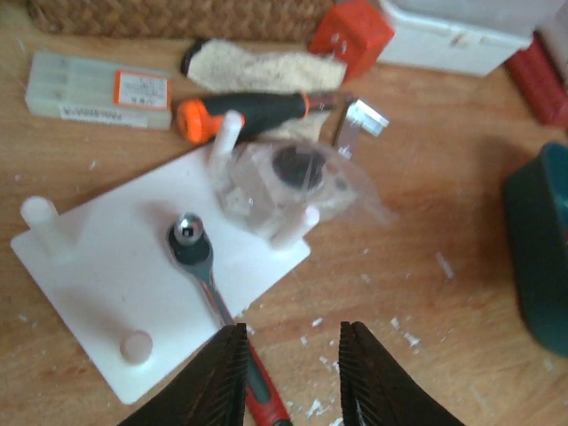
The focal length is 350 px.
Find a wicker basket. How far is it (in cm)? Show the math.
Pixel: (232, 19)
Endpoints: (33, 20), (319, 20)
Span in the image = 319 - 33 = 286 px
Actual span ≈ 25.6 cm
Distance from the camera = focal length · actual span / span in the image = 350 · 25.6 / 286 = 31.3 cm
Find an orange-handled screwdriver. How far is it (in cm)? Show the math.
Pixel: (264, 111)
Endpoints: (257, 93), (263, 131)
Span in the image = √((263 - 257)² + (131 - 93)²) = 38 px
Actual span ≈ 3.2 cm
Distance from the camera = focal length · actual span / span in the image = 350 · 3.2 / 38 = 29.5 cm
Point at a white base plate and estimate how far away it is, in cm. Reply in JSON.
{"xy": [121, 286], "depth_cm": 21.3}
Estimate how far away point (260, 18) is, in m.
0.332
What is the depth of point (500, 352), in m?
0.322
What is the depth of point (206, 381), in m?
0.064
